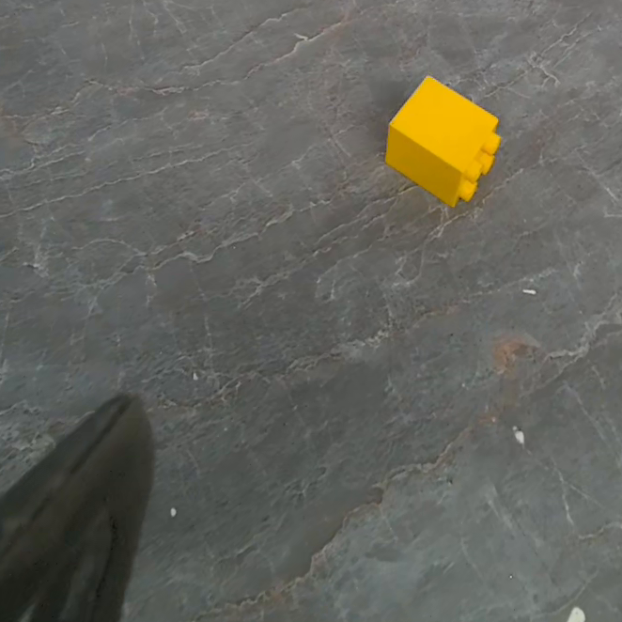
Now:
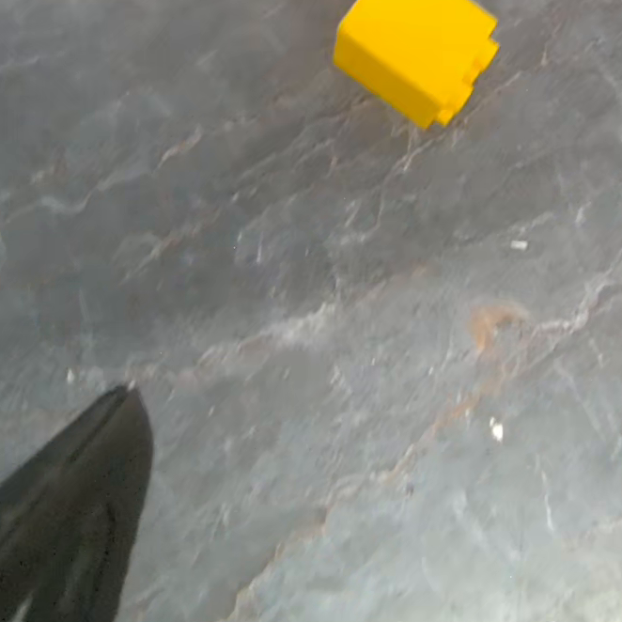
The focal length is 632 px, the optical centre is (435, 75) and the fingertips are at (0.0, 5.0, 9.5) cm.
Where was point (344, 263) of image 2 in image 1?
[395, 302]
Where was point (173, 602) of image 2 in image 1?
[262, 558]
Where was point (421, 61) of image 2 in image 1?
[446, 142]
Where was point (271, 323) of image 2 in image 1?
[340, 344]
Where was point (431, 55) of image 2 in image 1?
[453, 137]
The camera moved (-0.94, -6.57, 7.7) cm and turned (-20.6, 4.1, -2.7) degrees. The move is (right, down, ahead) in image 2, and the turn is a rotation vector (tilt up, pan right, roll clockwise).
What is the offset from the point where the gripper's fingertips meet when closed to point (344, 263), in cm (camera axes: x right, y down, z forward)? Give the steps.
In image 1: (395, 302)
Lens distortion: small
Without the rotation = (395, 302) rotated by (20.6, -4.1, 2.7) degrees = (348, 63)
Disparity in y = 63 - 263 = -200 px
Pixels from centre = 63 - 75 = -12 px
Depth = (focal length · move down - pixels from centre · move ahead) / disparity = (632 · (-6.57) - (-12) · 7.7) / (-200) = (-4152.24 - (-92.4)) / (-200) = -4059.84 / (-200) = 20.3 cm
Right of the camera ≈ -2.9 cm
Down from the camera ≈ 5.7 cm
From the fingertips = (right, down, depth) - fingertips = (-2.9, 5.7, 20.3) - (0.0, 5.0, 9.5) = (-2.9, 0.7, 10.8) cm
Would closing now pinch that exact spot? no
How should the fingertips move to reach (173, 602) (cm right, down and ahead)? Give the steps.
In image 1: (262, 558)
Lens distortion: small
Without the rotation = (262, 558) rotated by (20.6, -4.1, 2.7) degrees = (232, 264)
Disparity in y = 264 - 602 = -338 px
Pixels from centre = 264 - 75 = 189 px
Depth = (focal length · move down - pixels from centre · move ahead) / disparity = (632 · (-6.57) - 189 · 7.7) / (-338) = (-4152.24 - 1455.3) / (-338) = -5607.54 / (-338) = 16.6 cm
Right of the camera ≈ -6.9 cm
Down from the camera ≈ 13.0 cm
From the fingertips = (right, down, depth) - fingertips = (-6.9, 13.0, 16.6) - (0.0, 5.0, 9.5) = (-6.9, 8.0, 7.1) cm
Would closing now pinch that exact spot? no
